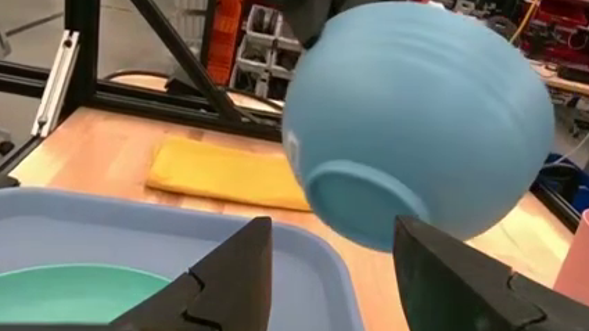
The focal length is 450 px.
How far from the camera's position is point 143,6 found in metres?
0.59

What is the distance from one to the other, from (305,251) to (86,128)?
0.35 meters

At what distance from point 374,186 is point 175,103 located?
55.0 centimetres

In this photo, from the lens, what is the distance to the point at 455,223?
0.680ft

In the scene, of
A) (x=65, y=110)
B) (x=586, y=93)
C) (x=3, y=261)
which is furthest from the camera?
(x=586, y=93)

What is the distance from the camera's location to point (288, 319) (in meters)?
0.38

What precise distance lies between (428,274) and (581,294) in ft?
1.47

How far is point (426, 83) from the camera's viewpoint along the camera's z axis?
7.42 inches

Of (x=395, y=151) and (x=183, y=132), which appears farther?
(x=183, y=132)

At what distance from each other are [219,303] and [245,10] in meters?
2.50

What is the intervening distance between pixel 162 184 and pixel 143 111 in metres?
0.20

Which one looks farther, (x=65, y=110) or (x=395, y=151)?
(x=65, y=110)

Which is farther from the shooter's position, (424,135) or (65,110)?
(65,110)

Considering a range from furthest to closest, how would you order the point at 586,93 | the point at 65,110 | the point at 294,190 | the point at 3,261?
1. the point at 586,93
2. the point at 65,110
3. the point at 294,190
4. the point at 3,261

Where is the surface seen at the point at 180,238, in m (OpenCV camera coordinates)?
(-0.111, 0.071, 0.434)

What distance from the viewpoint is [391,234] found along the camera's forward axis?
8.25 inches

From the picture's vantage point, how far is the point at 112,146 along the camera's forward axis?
0.56 m

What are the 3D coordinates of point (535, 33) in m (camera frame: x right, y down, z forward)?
(1.505, -0.823, 2.786)

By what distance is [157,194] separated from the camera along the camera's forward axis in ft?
1.62

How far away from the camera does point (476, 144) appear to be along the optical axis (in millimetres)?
189

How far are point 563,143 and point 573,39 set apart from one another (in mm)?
892

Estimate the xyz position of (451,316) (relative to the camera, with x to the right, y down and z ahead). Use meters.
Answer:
(0.026, 0.026, 0.076)

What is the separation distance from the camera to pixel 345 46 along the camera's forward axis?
20.7 cm
